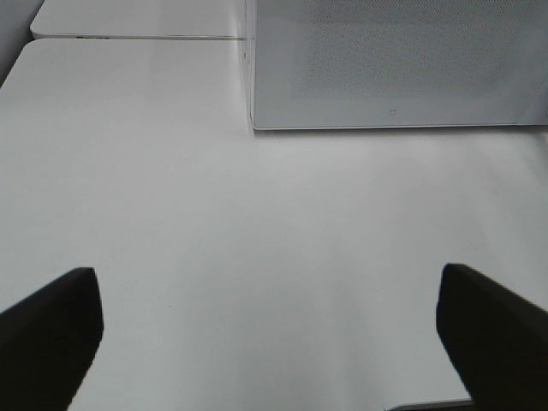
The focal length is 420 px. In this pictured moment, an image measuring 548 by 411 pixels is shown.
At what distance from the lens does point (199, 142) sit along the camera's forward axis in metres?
0.508

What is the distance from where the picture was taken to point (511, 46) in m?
0.445

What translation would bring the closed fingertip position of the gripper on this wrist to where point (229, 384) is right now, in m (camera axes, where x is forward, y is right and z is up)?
(0.210, -0.033, -0.121)

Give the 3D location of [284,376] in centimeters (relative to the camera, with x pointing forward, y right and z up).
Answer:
(33.6, 1.0, -14.9)

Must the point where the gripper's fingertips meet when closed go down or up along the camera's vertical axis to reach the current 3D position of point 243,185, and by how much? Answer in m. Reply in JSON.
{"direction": "up", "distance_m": 0.033}

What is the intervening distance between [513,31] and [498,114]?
115mm

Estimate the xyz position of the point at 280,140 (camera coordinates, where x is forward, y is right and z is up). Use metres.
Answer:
(0.513, 0.010, 0.056)

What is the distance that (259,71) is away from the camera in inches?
17.29

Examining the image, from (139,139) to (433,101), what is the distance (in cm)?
35.0

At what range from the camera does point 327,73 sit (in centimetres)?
45.3

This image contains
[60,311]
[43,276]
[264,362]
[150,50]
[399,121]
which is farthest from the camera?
[150,50]

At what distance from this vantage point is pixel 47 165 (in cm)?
47.7

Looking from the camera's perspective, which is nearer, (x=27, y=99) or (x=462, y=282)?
(x=462, y=282)

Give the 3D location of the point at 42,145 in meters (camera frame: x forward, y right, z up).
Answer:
(0.498, -0.268, 0.049)

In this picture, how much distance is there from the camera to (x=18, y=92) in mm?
560

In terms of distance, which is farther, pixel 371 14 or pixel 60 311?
pixel 371 14

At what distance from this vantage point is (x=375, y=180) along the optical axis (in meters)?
0.474

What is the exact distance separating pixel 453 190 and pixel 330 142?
0.147 meters

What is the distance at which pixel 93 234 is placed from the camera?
0.418 metres

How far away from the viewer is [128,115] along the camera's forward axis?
1.763 ft

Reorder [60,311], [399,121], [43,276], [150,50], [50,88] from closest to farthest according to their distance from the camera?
[60,311], [43,276], [399,121], [50,88], [150,50]

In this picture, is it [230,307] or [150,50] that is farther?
[150,50]

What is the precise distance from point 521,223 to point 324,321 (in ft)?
0.779

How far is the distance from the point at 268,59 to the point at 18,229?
11.77 inches

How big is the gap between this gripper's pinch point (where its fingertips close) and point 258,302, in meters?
0.265

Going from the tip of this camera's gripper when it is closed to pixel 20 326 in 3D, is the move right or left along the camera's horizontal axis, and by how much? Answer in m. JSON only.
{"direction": "left", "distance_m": 0.050}

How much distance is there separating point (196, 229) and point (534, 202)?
0.361 meters
